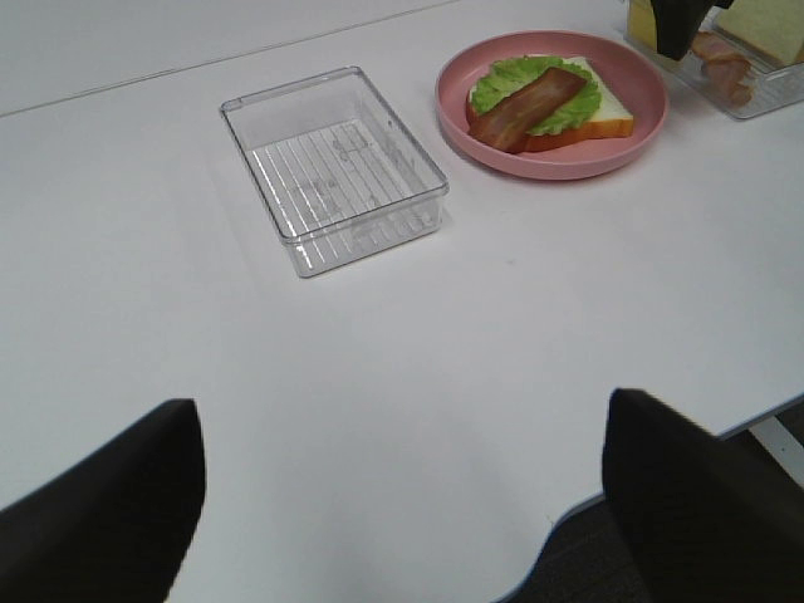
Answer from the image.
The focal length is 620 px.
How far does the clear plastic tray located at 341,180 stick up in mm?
About 44 millimeters.

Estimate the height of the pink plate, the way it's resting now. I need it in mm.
About 29 millimeters.

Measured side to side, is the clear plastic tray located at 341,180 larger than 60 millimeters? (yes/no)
Yes.

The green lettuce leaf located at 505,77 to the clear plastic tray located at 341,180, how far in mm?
About 189 millimeters.

